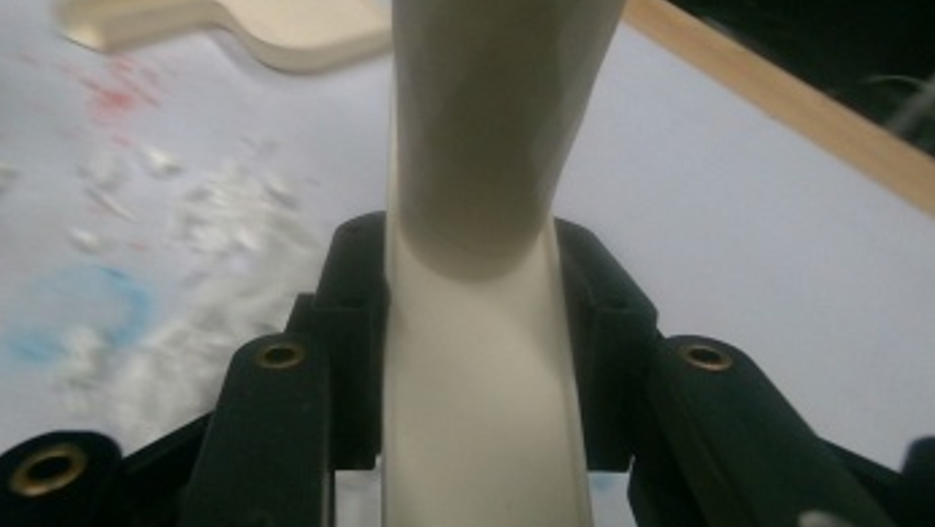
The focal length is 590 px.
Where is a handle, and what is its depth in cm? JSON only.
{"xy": [112, 20], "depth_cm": 31.8}
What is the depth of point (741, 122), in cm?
36.0
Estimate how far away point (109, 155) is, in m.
0.280
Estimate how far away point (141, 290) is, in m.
0.237
